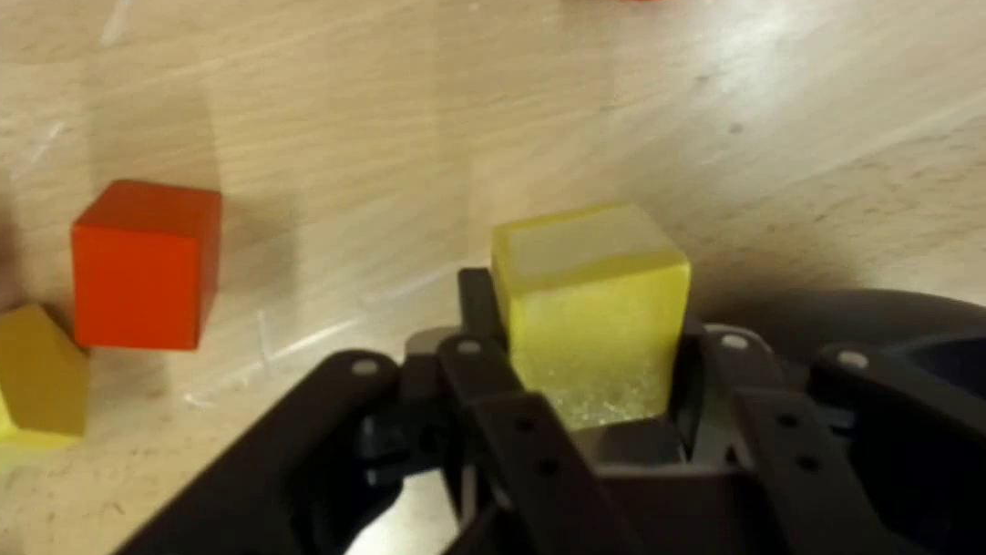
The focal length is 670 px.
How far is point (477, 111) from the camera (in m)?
0.18
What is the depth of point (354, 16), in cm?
16.8
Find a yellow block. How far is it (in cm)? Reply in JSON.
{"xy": [596, 316], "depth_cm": 13.1}
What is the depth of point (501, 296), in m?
0.14
